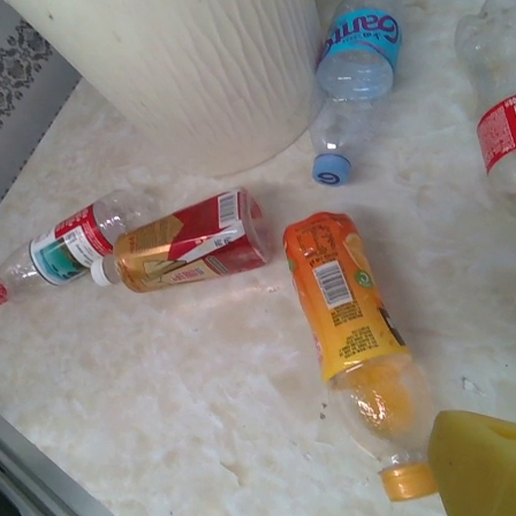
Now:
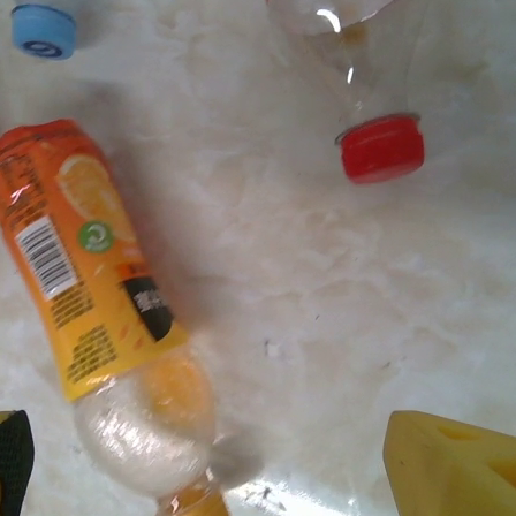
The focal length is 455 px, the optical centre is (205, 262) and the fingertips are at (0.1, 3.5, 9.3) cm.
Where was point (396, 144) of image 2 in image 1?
out of view
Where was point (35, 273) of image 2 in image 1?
[323, 292]
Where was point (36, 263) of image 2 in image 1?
[325, 286]
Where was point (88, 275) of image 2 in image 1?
[359, 298]
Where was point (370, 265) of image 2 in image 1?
out of view
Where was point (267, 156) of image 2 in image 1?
[471, 259]
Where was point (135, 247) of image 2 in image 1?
[380, 295]
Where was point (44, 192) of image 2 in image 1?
[336, 248]
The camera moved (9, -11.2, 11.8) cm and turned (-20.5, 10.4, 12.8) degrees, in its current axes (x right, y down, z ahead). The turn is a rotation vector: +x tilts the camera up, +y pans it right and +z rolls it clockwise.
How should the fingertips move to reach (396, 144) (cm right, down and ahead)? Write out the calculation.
Match in image 1: out of view, so can't triangulate
Depth ≈ 16.6 cm
Right of the camera = (x - centre x) * depth / focal length = (396 - 205) * 16.6 / 455 = 7.0 cm
Down from the camera = (y - centre y) * depth / focal length = (144 - 262) * 16.6 / 455 = -4.3 cm
From the fingertips = (right, down, depth) - fingertips = (7.0, -4.3, 16.6) - (0.1, 3.5, 9.3) = (6.9, -7.8, 7.3) cm
Would closing now pinch that exact spot? no
